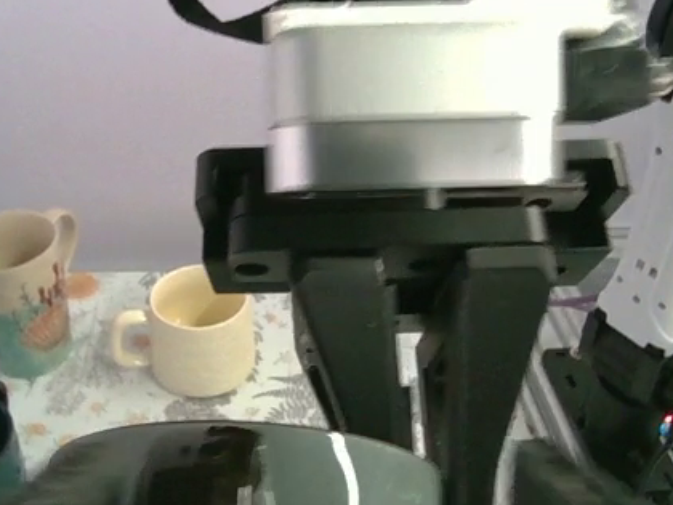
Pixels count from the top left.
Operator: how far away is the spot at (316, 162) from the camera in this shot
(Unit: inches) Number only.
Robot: 4.0
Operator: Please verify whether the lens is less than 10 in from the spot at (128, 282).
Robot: No.
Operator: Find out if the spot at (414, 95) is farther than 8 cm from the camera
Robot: Yes.
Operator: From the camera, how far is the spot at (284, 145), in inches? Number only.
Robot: 4.0
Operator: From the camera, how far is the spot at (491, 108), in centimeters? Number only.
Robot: 9.9
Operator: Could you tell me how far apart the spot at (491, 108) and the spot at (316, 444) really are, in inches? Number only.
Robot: 2.5
